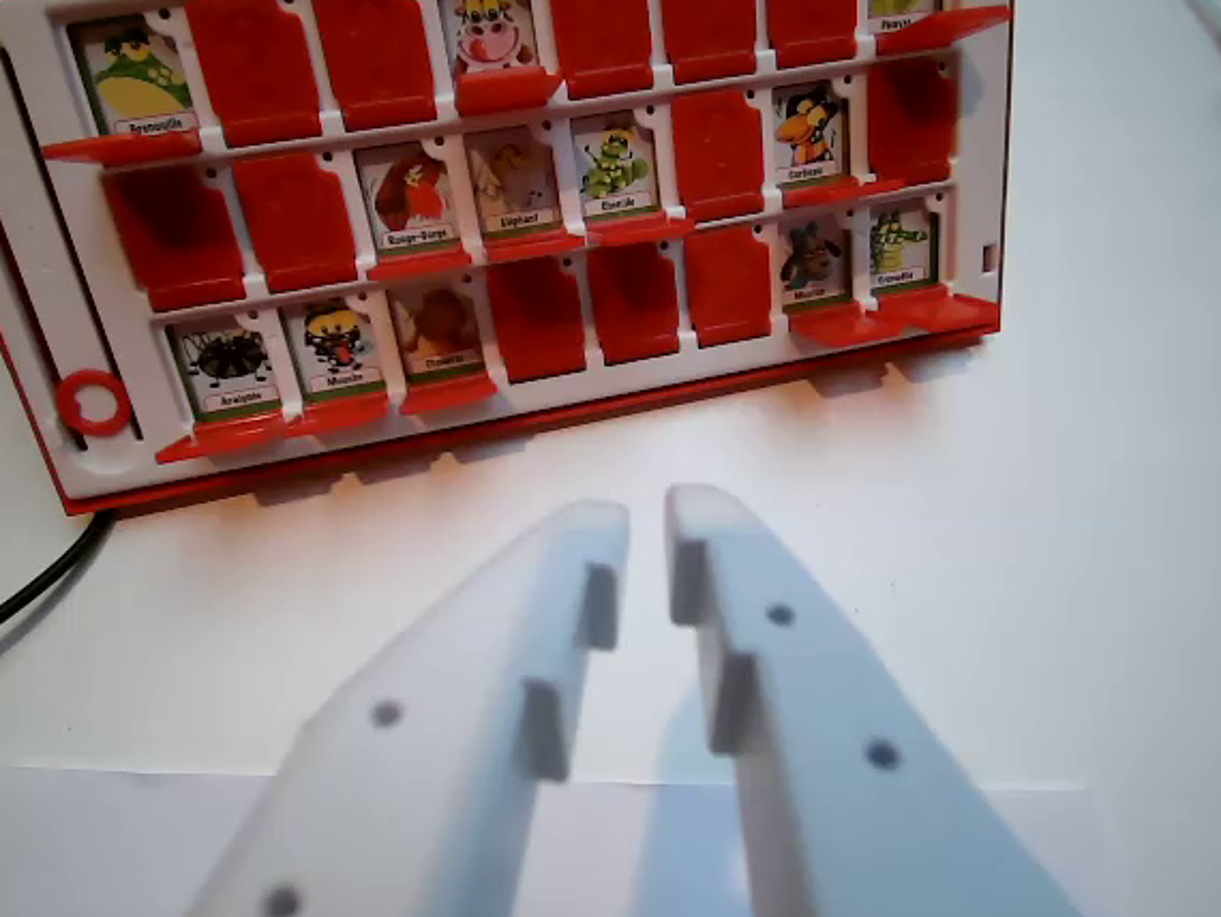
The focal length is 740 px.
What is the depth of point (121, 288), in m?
0.205
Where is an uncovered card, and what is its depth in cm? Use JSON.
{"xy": [410, 196], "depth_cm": 21.9}
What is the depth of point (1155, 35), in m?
0.319
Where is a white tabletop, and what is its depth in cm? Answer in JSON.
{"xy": [1091, 547], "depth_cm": 23.5}
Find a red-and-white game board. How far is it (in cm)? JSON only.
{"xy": [20, 268], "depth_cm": 20.2}
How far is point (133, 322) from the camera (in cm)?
20.8
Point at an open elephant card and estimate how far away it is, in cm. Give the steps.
Location: (513, 183)
Opposite edges: (473, 189), (555, 175)
Apparent span = √((555 - 473)² + (189 - 175)²) = 83 px
Actual span ≈ 2.5 cm
Depth = focal length · actual span / apparent span = 740 · 2.5 / 83 = 22.3 cm
